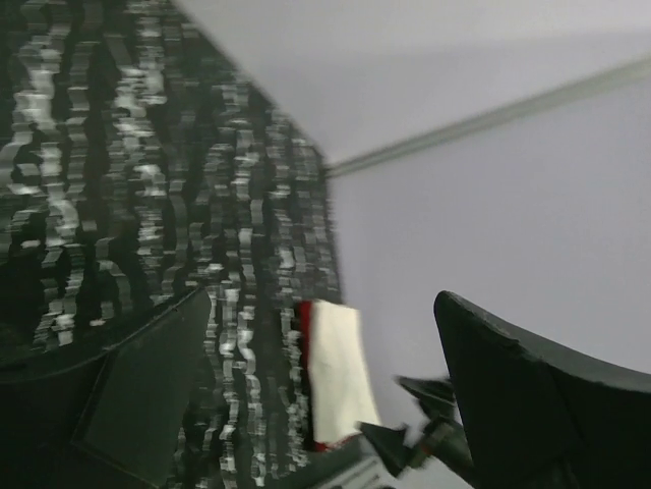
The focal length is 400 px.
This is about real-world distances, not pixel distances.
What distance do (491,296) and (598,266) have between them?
0.21 metres

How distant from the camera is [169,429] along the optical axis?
0.373ft

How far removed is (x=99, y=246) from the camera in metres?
0.39

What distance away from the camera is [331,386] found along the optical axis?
0.68 m

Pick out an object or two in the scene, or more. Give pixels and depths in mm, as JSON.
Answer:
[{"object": "cream-white t-shirt", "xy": [337, 373], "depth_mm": 708}]

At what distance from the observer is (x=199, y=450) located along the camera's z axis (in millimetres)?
446

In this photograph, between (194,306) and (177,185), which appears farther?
(177,185)

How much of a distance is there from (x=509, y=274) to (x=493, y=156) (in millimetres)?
285

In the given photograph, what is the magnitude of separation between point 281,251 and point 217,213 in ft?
0.58

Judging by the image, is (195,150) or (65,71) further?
(195,150)

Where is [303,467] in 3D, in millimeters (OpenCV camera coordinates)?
(-38, 351, 632)

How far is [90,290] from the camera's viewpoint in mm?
371

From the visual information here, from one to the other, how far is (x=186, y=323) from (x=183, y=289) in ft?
1.25

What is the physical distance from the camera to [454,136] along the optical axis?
3.240 ft

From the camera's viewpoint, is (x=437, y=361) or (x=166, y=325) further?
(x=437, y=361)

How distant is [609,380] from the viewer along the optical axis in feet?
0.23

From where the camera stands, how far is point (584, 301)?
785 millimetres

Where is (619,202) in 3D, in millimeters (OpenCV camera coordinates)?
(596, -93, 797)
